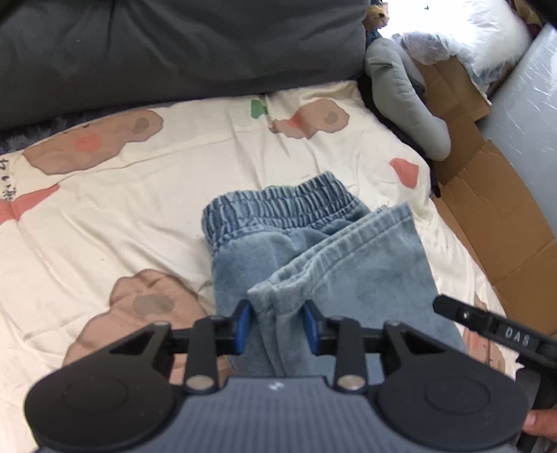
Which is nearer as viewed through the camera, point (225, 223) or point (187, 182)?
point (225, 223)

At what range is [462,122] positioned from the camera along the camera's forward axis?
0.487 m

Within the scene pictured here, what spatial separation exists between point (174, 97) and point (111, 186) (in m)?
0.185

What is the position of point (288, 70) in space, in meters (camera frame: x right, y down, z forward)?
(0.017, -0.293, 0.363)

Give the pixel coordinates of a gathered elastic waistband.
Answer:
[284,208]

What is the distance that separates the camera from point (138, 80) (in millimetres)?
244

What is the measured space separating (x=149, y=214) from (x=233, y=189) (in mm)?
100

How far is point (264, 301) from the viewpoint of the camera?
0.139 m

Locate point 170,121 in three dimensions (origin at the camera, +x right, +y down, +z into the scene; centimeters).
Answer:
(-15.0, -17.0, 30.4)

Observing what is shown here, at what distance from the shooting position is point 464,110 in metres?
0.466

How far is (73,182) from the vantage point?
20.5 centimetres

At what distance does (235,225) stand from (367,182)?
10.75 inches

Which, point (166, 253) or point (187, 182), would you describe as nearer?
point (166, 253)

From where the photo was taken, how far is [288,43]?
31.8 centimetres

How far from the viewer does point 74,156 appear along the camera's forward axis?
218 mm

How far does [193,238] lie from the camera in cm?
23.0

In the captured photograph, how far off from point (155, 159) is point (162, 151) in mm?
16

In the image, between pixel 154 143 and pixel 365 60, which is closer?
pixel 154 143
